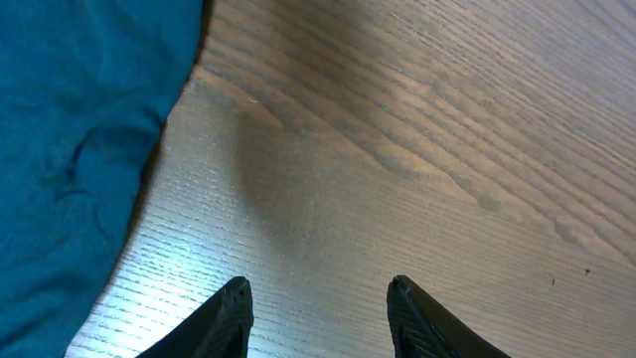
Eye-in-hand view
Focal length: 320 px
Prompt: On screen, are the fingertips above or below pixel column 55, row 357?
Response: In the camera image, the fingertips are above pixel column 55, row 357.

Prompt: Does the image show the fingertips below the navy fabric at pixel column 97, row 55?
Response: Yes.

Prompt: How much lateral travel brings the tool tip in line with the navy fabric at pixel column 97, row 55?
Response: My estimate is 11.3cm to the left.

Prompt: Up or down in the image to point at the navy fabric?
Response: Up, in its own frame.

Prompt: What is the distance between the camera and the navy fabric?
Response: Roughly 16.3cm from the viewpoint.

